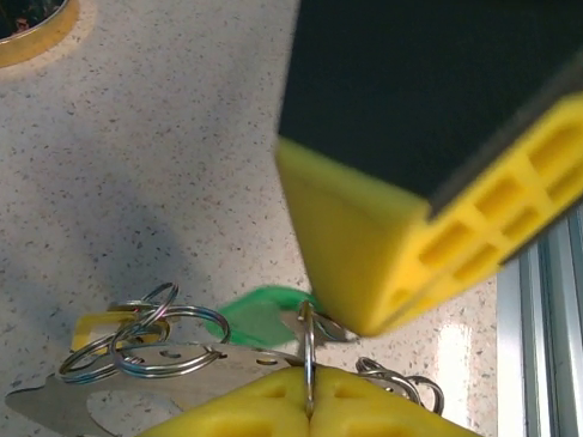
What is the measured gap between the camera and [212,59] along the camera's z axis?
1.292 ft

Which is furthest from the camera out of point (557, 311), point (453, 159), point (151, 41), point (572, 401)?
point (151, 41)

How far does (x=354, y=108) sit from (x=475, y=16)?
0.073 ft

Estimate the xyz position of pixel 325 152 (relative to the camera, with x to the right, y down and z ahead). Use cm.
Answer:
(0.6, -1.1, 8.0)

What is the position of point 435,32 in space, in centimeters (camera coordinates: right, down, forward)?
(2.2, -2.8, 7.0)

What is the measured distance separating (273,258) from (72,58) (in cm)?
24.0

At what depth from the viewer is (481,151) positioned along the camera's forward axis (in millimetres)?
63

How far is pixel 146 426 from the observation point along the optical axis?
23.4 cm

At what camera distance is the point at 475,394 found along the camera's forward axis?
25.8cm

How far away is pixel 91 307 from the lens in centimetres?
26.6

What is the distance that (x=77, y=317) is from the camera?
0.26m

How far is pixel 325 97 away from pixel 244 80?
0.32 metres

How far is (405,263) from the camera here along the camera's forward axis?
7.6cm

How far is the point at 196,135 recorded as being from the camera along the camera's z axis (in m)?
0.34

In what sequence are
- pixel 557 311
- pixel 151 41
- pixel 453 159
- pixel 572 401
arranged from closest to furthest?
pixel 453 159 → pixel 572 401 → pixel 557 311 → pixel 151 41

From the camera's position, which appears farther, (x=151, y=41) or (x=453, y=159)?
(x=151, y=41)

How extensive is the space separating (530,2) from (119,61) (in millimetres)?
376

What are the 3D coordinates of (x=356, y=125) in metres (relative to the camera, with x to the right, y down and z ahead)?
(0.011, -0.015, 0.076)

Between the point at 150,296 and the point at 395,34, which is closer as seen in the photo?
the point at 395,34

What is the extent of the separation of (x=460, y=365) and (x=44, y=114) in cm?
33.0

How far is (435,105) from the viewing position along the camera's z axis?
6.8 cm

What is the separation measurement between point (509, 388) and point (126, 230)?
0.822ft
